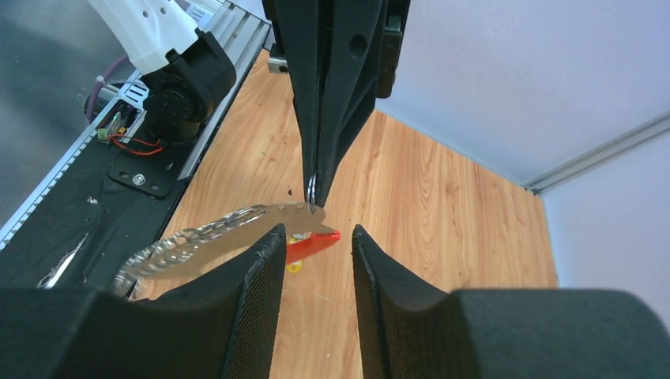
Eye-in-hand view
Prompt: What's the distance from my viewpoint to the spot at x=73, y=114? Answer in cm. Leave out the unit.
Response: 40.9

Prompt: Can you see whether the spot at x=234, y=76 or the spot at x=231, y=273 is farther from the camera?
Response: spot at x=234, y=76

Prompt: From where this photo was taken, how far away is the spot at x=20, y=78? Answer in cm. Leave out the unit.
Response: 39.9

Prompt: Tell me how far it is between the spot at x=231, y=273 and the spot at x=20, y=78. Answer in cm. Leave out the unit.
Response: 48.6

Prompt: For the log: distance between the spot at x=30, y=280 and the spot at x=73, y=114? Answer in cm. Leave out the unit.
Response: 20.0

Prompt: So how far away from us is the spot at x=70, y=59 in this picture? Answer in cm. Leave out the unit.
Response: 43.8

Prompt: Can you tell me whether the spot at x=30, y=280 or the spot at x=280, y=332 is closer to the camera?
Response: spot at x=30, y=280

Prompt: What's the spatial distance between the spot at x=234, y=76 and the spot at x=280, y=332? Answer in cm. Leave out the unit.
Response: 30.5

